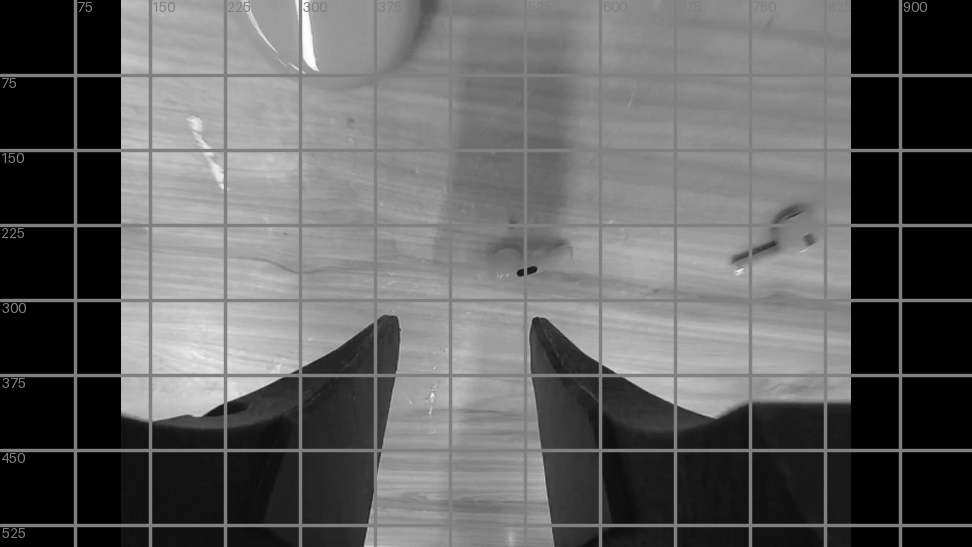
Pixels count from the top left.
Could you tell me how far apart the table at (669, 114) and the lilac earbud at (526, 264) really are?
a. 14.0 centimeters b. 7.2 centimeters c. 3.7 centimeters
b. 7.2 centimeters
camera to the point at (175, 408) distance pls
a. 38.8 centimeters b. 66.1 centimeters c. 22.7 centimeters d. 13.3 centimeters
c. 22.7 centimeters
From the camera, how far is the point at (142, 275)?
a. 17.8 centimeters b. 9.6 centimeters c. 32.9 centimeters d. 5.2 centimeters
a. 17.8 centimeters
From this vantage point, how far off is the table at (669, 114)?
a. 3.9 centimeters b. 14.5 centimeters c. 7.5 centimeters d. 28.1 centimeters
b. 14.5 centimeters
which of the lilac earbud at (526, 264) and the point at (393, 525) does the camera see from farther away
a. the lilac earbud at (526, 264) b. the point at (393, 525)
b. the point at (393, 525)
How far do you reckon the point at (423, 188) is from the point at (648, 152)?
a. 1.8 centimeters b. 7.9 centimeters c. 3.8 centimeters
b. 7.9 centimeters
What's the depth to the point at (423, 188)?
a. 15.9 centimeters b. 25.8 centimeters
a. 15.9 centimeters
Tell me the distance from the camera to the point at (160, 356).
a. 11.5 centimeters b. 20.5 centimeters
b. 20.5 centimeters
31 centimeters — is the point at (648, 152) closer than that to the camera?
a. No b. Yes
b. Yes
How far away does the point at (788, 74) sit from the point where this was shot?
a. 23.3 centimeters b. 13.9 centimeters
b. 13.9 centimeters
